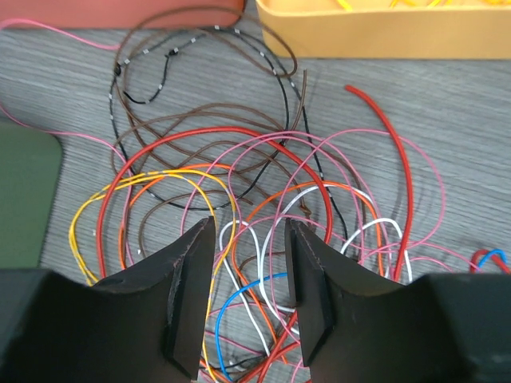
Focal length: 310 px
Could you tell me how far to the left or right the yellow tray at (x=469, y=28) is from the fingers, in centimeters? That's 10.3 cm to the right.
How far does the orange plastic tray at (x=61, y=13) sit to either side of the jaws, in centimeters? Estimate: 11.6 cm to the left.
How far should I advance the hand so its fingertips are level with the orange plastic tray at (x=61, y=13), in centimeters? 11.9 cm.
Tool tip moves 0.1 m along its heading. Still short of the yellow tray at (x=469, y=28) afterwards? no
